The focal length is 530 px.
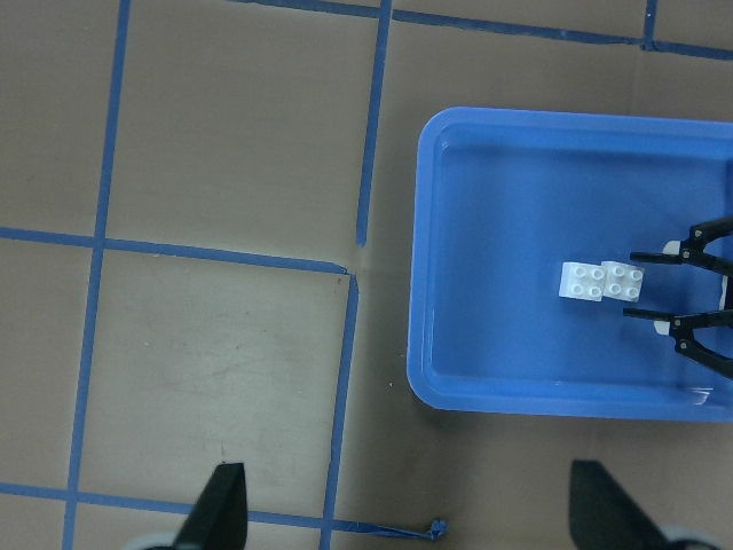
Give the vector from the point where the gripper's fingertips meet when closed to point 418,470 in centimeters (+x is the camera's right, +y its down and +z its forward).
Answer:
(3.4, 12.4, 33.9)

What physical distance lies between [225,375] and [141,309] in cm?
9.9

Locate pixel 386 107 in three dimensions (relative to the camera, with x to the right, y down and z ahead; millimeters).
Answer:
(16, -158, 494)

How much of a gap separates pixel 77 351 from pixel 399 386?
0.995 feet

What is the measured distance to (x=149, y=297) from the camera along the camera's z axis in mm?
496

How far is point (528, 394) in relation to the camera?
1.579ft

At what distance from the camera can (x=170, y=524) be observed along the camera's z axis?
1.638 feet

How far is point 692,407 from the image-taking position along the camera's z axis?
0.468 meters

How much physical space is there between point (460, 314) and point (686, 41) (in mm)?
332

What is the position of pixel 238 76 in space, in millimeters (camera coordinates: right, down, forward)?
(-121, -187, 493)

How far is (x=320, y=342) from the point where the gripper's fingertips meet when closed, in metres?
0.342

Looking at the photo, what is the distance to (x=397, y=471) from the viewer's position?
1.638 ft

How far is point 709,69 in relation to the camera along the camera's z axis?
495 mm

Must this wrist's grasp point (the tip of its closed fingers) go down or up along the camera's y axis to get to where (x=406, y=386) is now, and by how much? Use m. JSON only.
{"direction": "down", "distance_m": 0.045}

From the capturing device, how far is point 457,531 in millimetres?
501

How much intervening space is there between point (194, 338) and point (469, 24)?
0.388 m

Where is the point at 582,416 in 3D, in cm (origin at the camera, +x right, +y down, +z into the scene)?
(20.0, 13.1, 49.9)

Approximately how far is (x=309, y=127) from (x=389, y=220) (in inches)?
4.49

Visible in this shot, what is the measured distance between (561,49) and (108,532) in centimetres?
62.1

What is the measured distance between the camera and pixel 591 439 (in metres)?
0.500

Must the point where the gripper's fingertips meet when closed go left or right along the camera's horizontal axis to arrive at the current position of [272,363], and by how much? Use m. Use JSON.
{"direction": "left", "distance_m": 0.104}

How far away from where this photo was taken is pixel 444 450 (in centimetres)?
49.9
